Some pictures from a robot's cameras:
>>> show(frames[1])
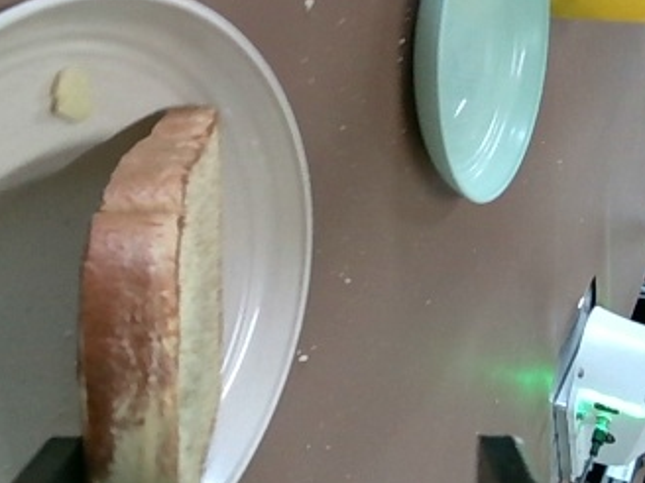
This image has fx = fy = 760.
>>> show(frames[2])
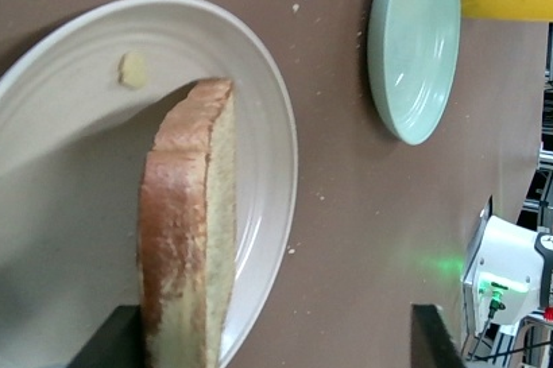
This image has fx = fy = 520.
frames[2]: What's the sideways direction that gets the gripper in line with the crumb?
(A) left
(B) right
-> A
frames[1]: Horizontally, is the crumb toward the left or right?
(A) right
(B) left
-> B
